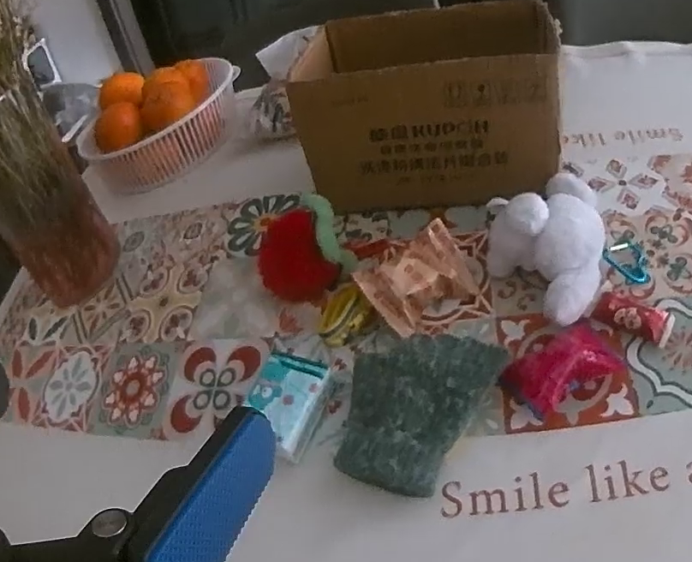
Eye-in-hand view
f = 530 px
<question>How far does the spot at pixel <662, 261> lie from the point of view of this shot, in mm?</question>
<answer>384 mm</answer>
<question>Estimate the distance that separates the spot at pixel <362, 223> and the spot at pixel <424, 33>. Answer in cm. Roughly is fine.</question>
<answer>21 cm</answer>
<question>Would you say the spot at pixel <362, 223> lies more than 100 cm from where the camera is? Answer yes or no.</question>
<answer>No</answer>
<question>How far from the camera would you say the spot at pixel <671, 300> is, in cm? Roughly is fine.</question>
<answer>36 cm</answer>
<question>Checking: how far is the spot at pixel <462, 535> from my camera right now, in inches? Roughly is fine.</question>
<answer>12 in</answer>
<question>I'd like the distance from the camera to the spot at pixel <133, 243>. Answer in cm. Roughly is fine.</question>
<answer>62 cm</answer>
